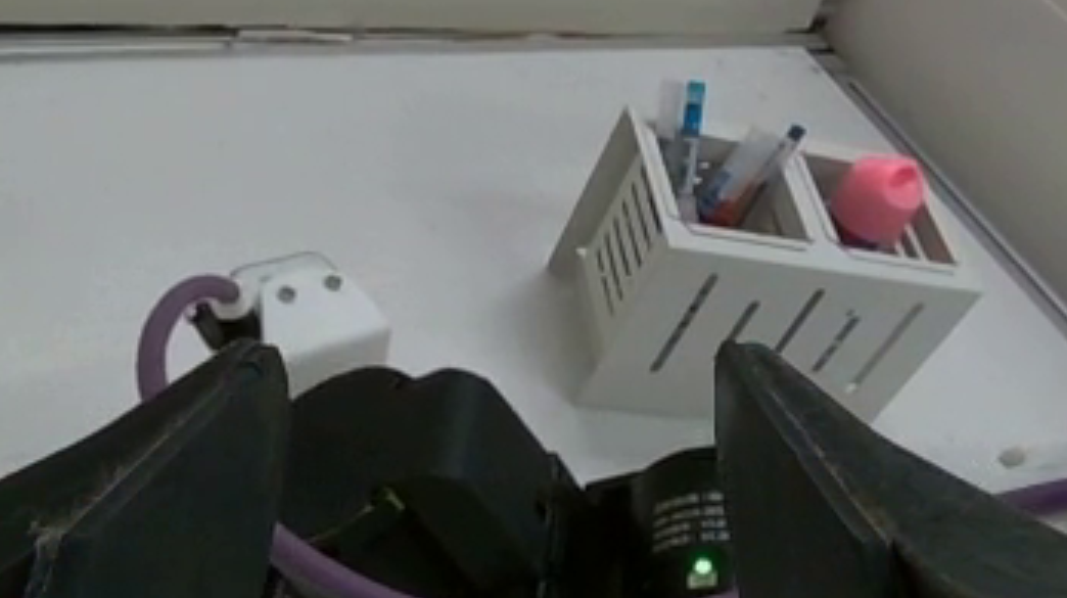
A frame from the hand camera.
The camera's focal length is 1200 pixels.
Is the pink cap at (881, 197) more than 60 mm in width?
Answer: nope
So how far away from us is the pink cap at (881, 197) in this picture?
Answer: about 0.632 m
